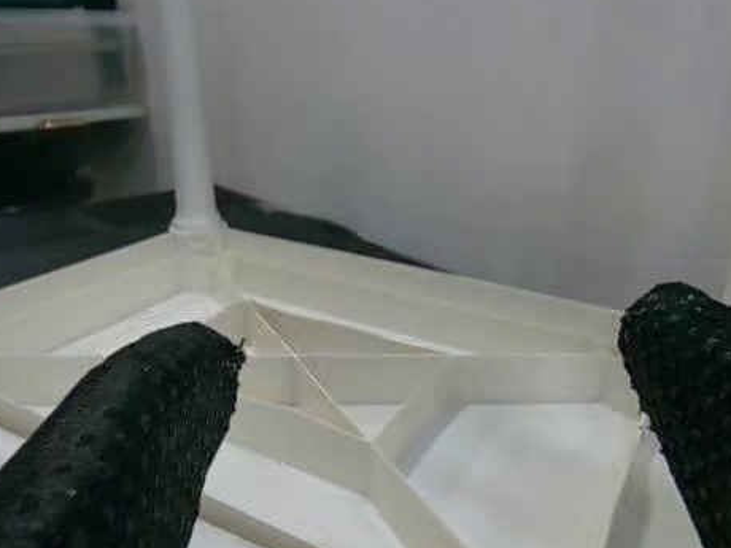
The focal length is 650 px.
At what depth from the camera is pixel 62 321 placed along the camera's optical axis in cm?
46.0

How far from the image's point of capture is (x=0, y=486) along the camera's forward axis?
0.062m

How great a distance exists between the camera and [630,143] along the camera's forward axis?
1.696 ft

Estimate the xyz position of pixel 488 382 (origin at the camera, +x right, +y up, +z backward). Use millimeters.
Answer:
(74, -65, -386)

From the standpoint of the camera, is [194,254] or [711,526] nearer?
[711,526]

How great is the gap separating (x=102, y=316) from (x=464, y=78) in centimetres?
38.3

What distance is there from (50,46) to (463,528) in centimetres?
87.4

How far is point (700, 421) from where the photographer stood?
0.254ft

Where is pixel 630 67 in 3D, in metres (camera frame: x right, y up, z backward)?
(0.207, 0.162, -0.504)

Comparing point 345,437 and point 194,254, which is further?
point 194,254

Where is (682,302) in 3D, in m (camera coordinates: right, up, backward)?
(0.046, -0.004, -0.092)

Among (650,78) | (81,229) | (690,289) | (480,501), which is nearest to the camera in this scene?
(690,289)

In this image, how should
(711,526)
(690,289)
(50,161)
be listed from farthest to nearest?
(50,161) → (690,289) → (711,526)

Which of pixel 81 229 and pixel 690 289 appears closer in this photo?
pixel 690 289

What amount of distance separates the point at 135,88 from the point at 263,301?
590mm

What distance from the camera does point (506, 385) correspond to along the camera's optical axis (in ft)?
1.266

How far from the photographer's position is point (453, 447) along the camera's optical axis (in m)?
0.336

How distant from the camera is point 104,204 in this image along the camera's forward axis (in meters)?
0.827

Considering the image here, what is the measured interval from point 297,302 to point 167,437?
0.467 metres

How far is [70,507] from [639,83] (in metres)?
0.531

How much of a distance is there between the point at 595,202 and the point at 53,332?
16.99 inches

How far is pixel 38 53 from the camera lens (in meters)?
0.885

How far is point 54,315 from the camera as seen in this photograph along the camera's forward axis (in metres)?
0.460
